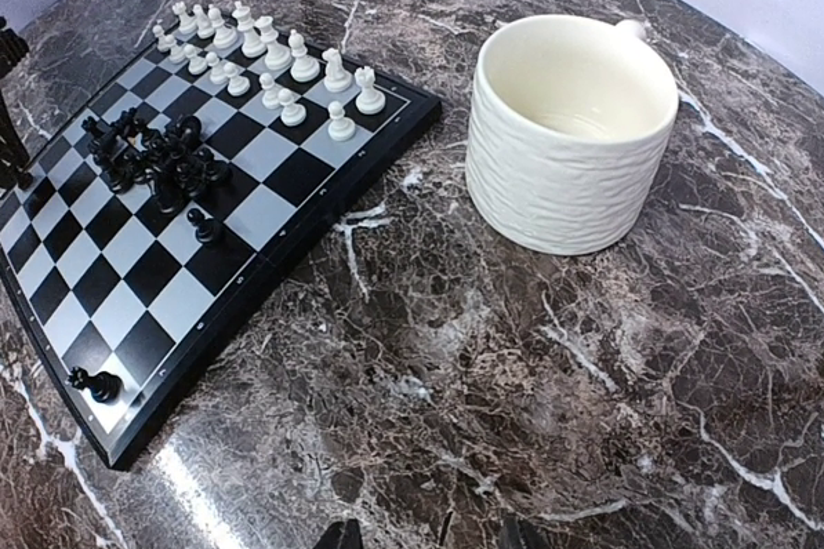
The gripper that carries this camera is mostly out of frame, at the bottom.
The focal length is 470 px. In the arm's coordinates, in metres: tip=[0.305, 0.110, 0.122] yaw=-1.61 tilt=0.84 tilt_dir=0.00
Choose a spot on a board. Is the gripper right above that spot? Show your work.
Board: at (112, 282)
Where the gripper would land: (442, 516)
Gap right in the image ≈ -0.193 m
Gap up in the image ≈ 0.116 m
Image right, in the arm's axes = (cos(yaw), sin(yaw)) = (cos(-1.61), sin(-1.61)) = (-0.039, -0.999)
Image up, in the arm's axes = (-sin(yaw), cos(yaw)) = (0.999, -0.039)
Move = gap right * image right + gap up * image up = -0.193 * (-0.039, -0.999) + 0.116 * (0.999, -0.039) = (0.123, 0.188) m
Target = tip + move = (0.305, 0.110) + (0.123, 0.188) = (0.428, 0.298) m
Length of the move = sqrt(0.123^2 + 0.188^2) = 0.225 m
Lined up (within 0.02 m)? 0.225 >= 0.02, so no
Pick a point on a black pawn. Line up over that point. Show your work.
Black pawn: at (102, 385)
Where the gripper would land: (442, 516)
Gap right in the image ≈ -0.176 m
Gap up in the image ≈ 0.051 m
Image right, in the arm's axes = (cos(yaw), sin(yaw)) = (cos(-1.61), sin(-1.61)) = (-0.039, -0.999)
Image up, in the arm's axes = (-sin(yaw), cos(yaw)) = (0.999, -0.039)
Move = gap right * image right + gap up * image up = -0.176 * (-0.039, -0.999) + 0.051 * (0.999, -0.039) = (0.058, 0.174) m
Target = tip + move = (0.305, 0.110) + (0.058, 0.174) = (0.363, 0.284) m
Length of the move = sqrt(0.058^2 + 0.174^2) = 0.183 m
Lined up already (within 0.02 m)? 0.183 >= 0.02, so no
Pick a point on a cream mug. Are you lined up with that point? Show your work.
Cream mug: at (574, 98)
Where the gripper would land: (442, 516)
Gap right in the image ≈ 0.074 m
Gap up in the image ≈ 0.201 m
Image right, in the arm's axes = (cos(yaw), sin(yaw)) = (cos(-1.61), sin(-1.61)) = (-0.039, -0.999)
Image up, in the arm's axes = (-sin(yaw), cos(yaw)) = (0.999, -0.039)
Move = gap right * image right + gap up * image up = 0.074 * (-0.039, -0.999) + 0.201 * (0.999, -0.039) = (0.198, -0.082) m
Target = tip + move = (0.305, 0.110) + (0.198, -0.082) = (0.503, 0.028) m
Length of the move = sqrt(0.198^2 + (-0.082)^2) = 0.214 m
Lined up (within 0.02 m)? 0.214 >= 0.02, so no
